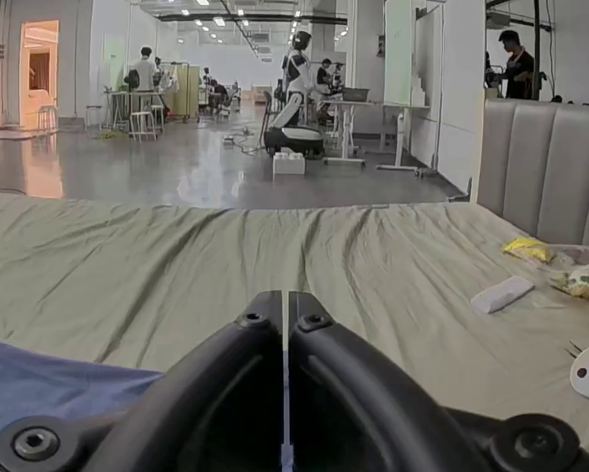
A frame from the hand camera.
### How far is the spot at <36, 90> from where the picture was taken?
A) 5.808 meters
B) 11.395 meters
A

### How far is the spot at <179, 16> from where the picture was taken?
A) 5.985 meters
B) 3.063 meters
A

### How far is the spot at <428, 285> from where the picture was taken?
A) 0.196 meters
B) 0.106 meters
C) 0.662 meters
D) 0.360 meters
C

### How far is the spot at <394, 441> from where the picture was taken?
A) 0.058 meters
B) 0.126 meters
A

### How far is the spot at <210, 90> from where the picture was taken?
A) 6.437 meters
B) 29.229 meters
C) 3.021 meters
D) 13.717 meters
A

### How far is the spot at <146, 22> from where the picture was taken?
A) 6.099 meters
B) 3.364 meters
A

